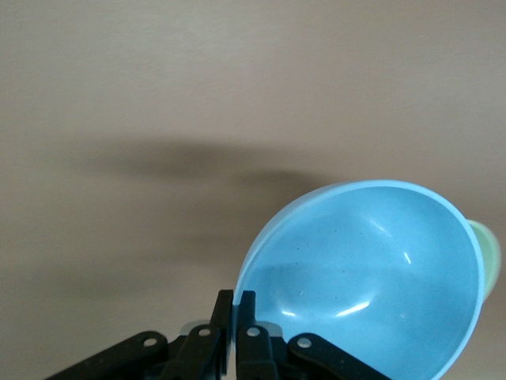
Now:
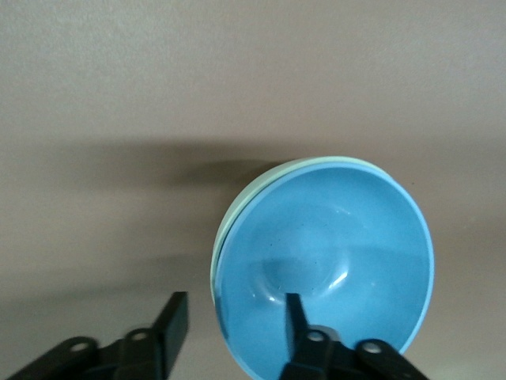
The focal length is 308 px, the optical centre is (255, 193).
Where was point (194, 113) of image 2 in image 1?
[366, 178]
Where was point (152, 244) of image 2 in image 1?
hidden
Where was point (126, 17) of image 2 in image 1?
[345, 124]
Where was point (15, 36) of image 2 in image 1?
[289, 133]
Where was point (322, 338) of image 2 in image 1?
on the gripper
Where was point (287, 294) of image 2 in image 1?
on the gripper
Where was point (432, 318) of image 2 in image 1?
[488, 332]
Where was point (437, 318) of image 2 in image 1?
[491, 332]
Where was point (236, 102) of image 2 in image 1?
[391, 173]
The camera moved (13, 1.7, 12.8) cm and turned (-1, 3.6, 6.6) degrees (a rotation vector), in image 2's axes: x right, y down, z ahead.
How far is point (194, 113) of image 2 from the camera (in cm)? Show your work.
Match in image 1: (366, 178)
Lens distortion: small
Corrected for the turn = (366, 178) rotated by (1, -3.6, -6.6) degrees = (342, 162)
Shift in x = 342 − 194 = 148 px
Pixels from centre = 342 − 255 = 87 px
Depth = (focal length × move right − pixels from centre × move ahead) / shift = (308 × 13 − 87 × 12.8) / 148 = (4004 − 1113.6) / 148 = 2890.4 / 148 = 19.5 cm
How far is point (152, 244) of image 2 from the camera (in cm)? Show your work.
Match in image 1: hidden, so can't triangulate
Depth ≈ 21.0 cm
